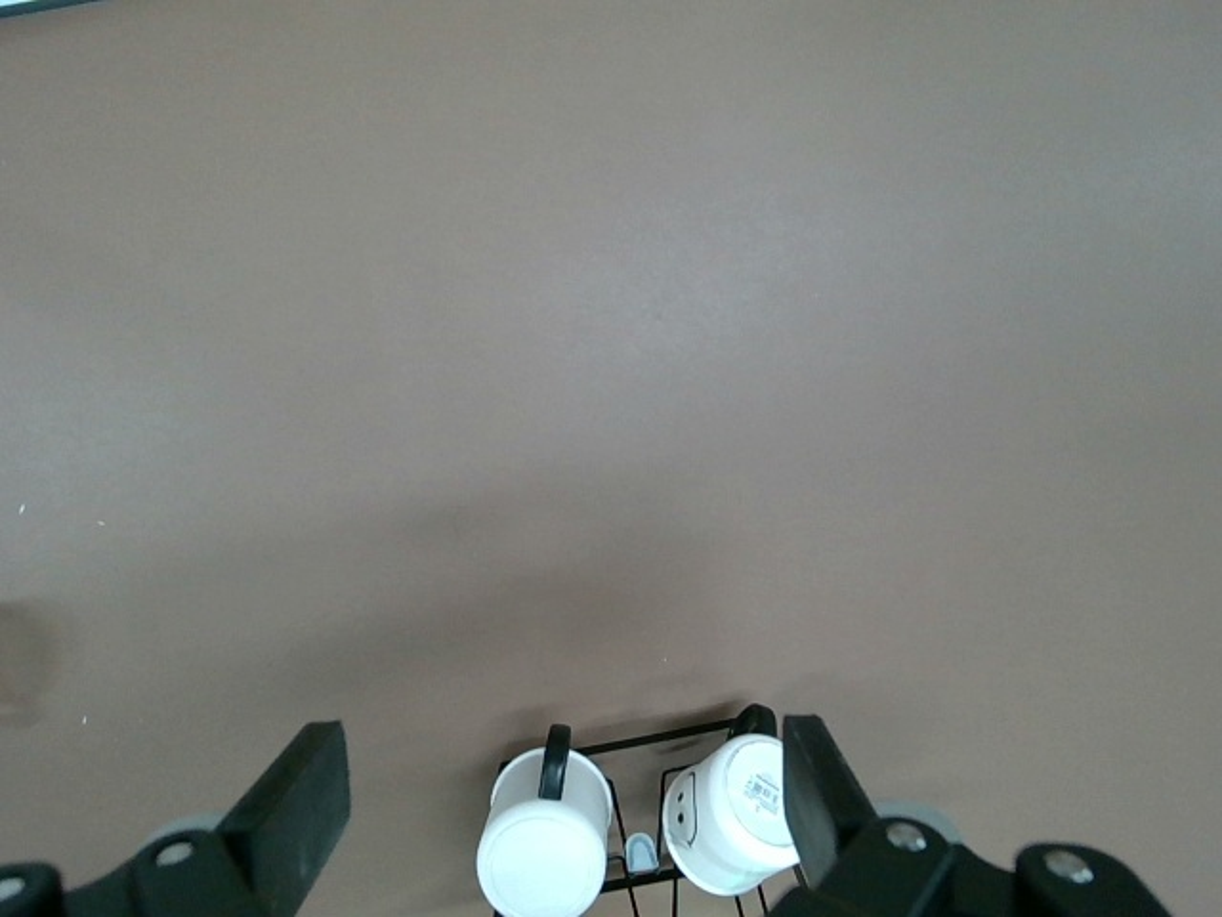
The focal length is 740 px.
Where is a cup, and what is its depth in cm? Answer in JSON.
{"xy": [541, 860], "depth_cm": 48.9}
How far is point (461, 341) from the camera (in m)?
0.596
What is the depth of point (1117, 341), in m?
0.606
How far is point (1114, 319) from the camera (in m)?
0.604
